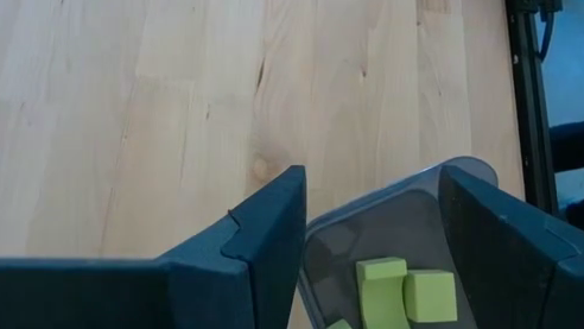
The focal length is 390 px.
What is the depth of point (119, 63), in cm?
29.9
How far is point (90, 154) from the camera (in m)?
0.28
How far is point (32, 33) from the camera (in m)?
0.29
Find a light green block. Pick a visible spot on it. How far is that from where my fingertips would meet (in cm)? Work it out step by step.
Where the fingertips would meet: at (367, 187), depth ≈ 11.0 cm
Light green block: at (382, 272), depth ≈ 26.2 cm
Ahead = object depth - fingertip depth = 26.2 - 11.0 = 15.2 cm
Right of the fingertips ≈ 2.4 cm
Down from the fingertips ≈ 8.5 cm
Total distance = sqrt(ahead^2 + right^2 + down^2) = sqrt(15.2^2 + 2.4^2 + 8.5^2) = 17.6 cm
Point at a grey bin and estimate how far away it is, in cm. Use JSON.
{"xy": [385, 225], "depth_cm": 29.9}
